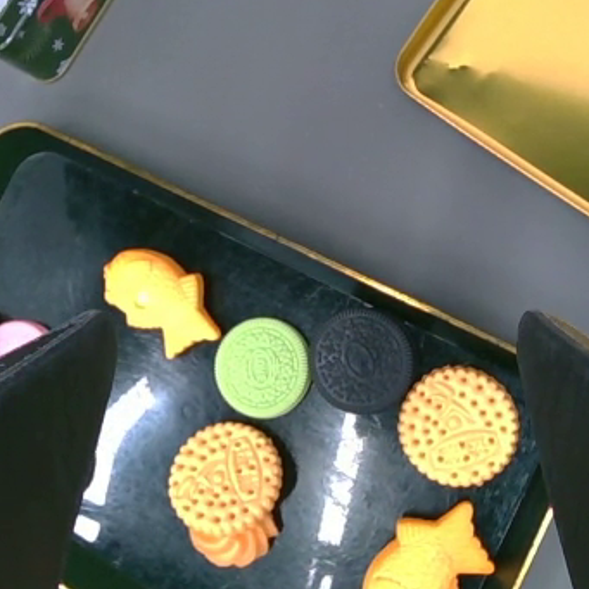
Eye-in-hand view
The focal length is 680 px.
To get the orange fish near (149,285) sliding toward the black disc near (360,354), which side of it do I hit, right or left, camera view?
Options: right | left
left

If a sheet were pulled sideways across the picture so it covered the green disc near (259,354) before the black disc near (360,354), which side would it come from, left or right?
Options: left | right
left

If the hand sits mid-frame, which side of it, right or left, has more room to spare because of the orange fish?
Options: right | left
right

